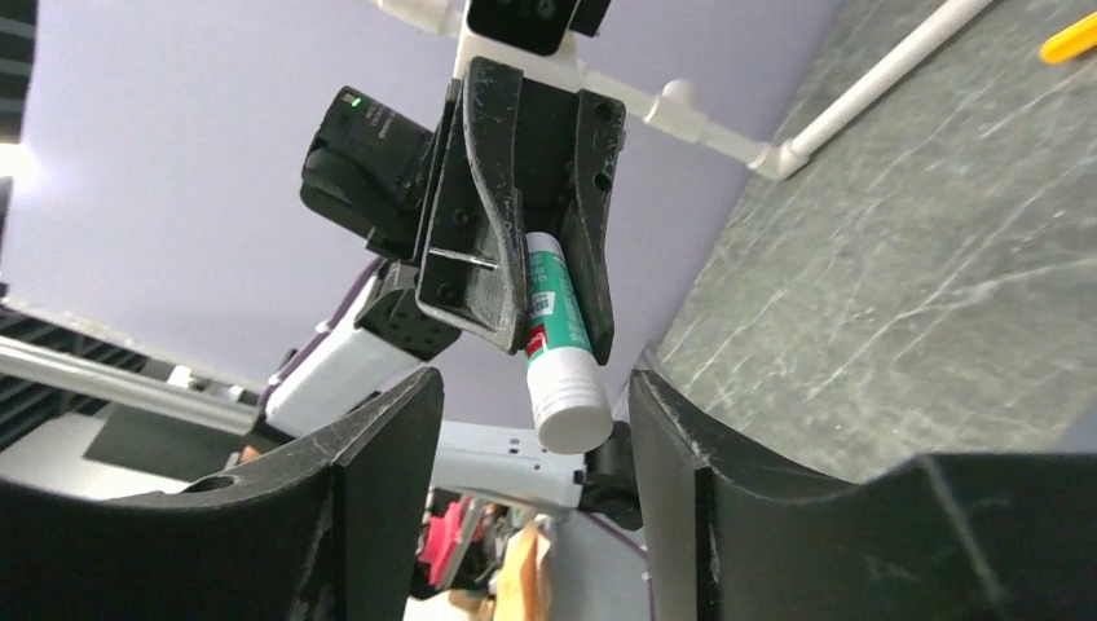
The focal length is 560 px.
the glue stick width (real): 0.018 meters
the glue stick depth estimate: 0.138 meters
